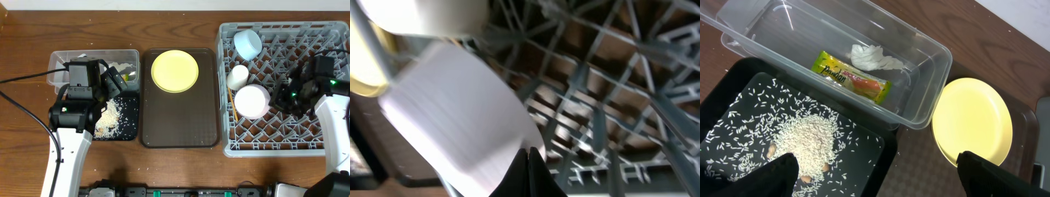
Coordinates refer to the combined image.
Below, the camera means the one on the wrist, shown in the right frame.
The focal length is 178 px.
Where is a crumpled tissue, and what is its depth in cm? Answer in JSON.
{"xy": [872, 57], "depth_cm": 30.0}
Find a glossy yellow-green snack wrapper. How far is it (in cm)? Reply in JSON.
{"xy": [851, 77], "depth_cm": 30.9}
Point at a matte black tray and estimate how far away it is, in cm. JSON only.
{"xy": [880, 159], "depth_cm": 30.8}
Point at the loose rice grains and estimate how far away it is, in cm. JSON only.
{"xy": [804, 139], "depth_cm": 28.5}
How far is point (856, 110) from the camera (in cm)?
30.2
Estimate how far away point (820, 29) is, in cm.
32.9
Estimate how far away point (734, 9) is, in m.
0.247
